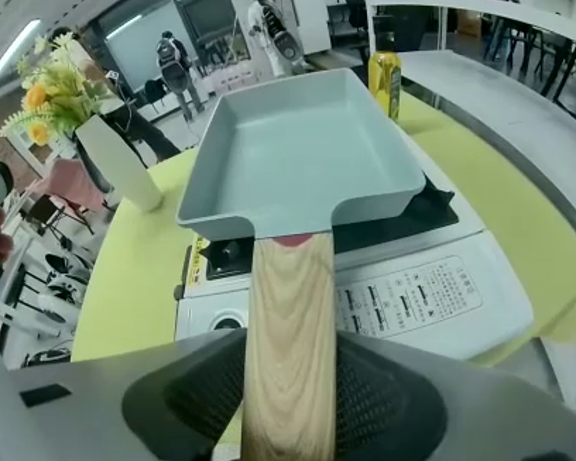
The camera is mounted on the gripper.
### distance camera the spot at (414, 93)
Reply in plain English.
The depth is 155.8 cm.

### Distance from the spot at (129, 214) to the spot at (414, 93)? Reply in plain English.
approx 222.2 cm

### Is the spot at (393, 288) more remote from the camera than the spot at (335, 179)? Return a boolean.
False

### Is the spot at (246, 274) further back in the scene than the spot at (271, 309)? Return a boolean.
True

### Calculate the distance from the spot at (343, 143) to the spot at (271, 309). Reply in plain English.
Approximately 14.2 cm.

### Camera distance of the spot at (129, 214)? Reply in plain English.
42.4 cm.

